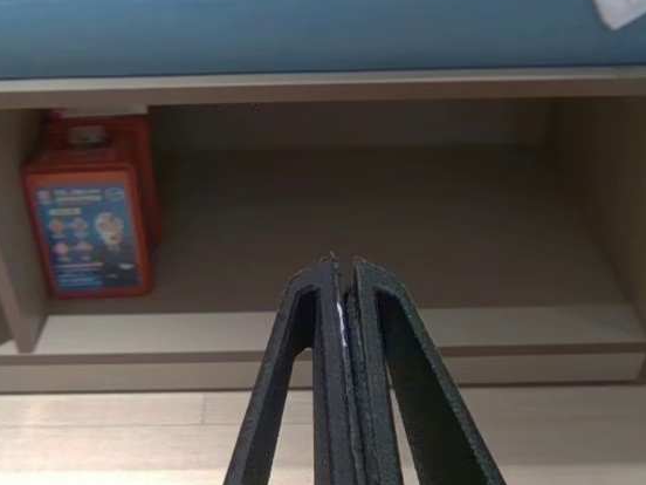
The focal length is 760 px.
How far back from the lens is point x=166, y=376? about 952 mm
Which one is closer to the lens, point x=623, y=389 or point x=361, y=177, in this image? point x=623, y=389
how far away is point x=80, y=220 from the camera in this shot about 935 mm
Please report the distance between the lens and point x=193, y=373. about 951 mm
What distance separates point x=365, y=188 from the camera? about 1229 mm
